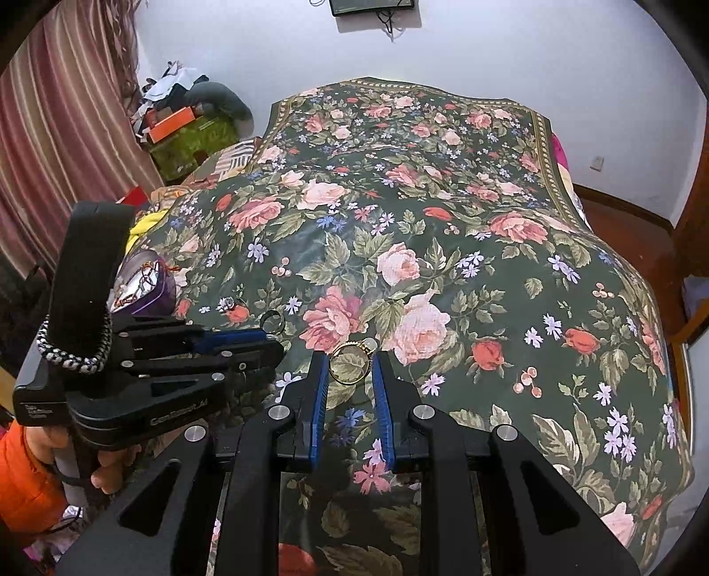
Q1. Is the separation between the surface at column 403, row 512 and the camera under 1.4 in?
A1. no

Q2. Say which is more distant from the camera: the surface at column 235, row 110 or the surface at column 504, row 271.
A2. surface at column 235, row 110

Q3. How far would I have to move to get from the surface at column 352, row 352 to the surface at column 235, row 110 in a straight line? [inches] Just the number.
A3. 69.8

Q4. Estimate how far from the lens the surface at column 312, row 169 is. [inches] Just the number.
A4. 13.3

Q5. Which has the lower depth value, the surface at column 352, row 352 or the surface at column 301, row 121?
A5. surface at column 352, row 352

